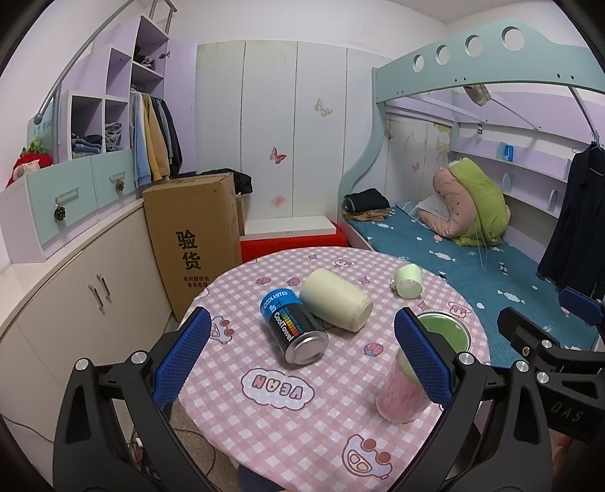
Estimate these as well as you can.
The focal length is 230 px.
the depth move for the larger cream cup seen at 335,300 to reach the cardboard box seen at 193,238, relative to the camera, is farther
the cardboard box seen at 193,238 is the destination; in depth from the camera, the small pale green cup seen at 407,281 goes farther
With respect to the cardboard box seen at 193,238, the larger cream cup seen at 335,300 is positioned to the right in the frame.
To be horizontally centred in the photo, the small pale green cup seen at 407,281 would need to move left.
